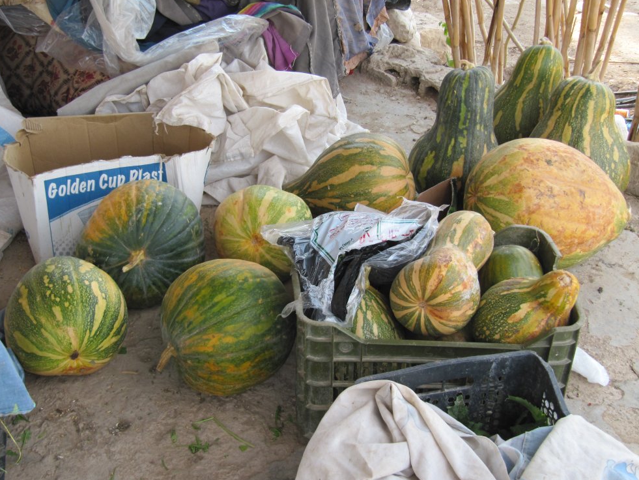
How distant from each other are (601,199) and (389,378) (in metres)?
1.44

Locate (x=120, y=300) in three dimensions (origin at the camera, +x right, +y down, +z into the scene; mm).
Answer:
(-711, 216, 2093)

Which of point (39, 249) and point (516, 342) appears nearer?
point (516, 342)

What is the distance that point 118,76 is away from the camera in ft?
11.2

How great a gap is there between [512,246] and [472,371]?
69cm

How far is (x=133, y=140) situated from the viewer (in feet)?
10.2

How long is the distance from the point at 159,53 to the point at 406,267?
2.34 meters

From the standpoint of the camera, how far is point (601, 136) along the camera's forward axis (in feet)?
9.43

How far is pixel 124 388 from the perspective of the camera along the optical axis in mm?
2127

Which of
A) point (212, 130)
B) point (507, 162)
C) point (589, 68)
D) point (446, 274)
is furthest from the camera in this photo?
point (589, 68)

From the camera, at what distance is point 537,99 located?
3182mm

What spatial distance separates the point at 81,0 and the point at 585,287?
3.26m

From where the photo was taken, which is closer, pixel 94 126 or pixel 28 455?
pixel 28 455

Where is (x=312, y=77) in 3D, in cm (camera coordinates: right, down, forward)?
(-4, -99, 357)

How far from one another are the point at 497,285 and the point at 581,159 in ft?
3.11

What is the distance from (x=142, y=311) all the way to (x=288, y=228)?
2.80 ft

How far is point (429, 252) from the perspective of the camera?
6.33 feet

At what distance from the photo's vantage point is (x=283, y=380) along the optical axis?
2215 mm

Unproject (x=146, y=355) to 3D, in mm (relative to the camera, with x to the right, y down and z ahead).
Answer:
(-677, 449, 2285)

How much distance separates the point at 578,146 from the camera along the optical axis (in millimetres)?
2851

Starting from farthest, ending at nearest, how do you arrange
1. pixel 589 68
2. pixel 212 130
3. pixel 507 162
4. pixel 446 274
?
pixel 589 68 → pixel 212 130 → pixel 507 162 → pixel 446 274

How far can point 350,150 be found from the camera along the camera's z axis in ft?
8.92

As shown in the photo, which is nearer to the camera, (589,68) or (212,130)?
(212,130)
